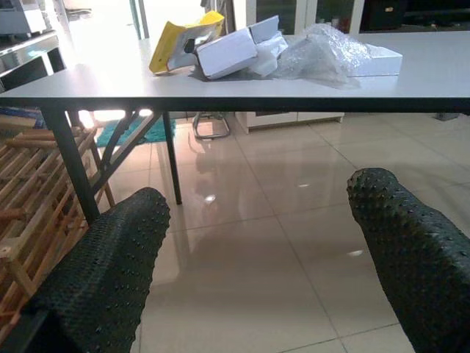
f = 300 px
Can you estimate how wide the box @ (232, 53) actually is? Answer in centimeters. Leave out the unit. 6
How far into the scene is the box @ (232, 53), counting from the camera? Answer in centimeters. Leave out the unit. 49
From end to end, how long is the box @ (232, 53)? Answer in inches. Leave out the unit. 4
